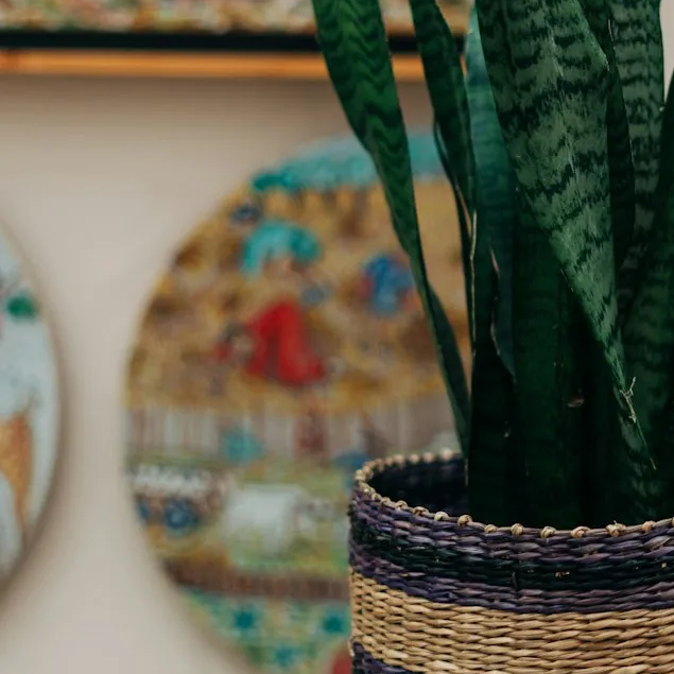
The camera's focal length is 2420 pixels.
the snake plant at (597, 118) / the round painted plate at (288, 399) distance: 50 centimeters
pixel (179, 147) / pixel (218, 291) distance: 10 centimeters
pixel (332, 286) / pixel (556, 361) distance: 42 centimeters
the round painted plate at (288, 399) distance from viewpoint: 151 centimeters
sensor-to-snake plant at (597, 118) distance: 107 centimeters
